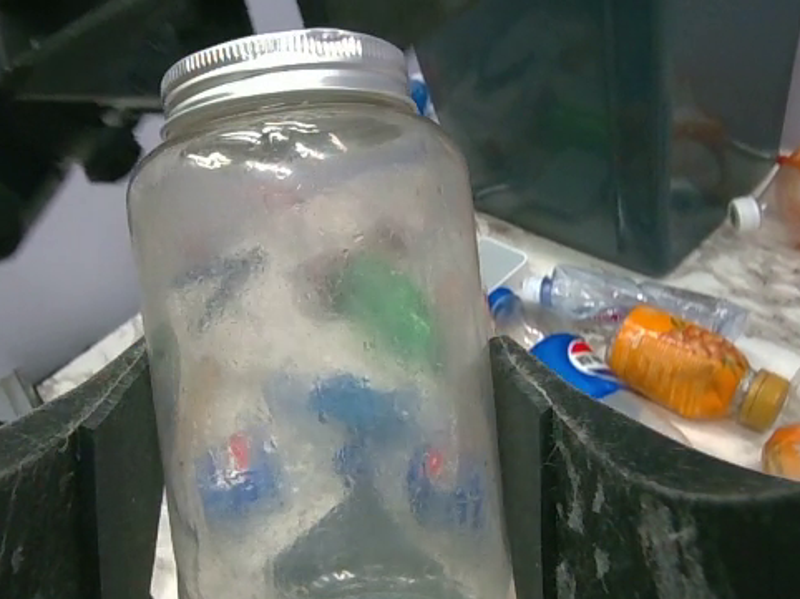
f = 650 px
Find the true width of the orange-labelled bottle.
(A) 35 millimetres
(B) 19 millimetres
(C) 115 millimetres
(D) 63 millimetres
D
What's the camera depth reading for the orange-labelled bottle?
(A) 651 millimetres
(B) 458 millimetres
B
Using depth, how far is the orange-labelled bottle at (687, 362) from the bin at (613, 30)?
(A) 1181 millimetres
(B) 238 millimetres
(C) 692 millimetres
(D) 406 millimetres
B
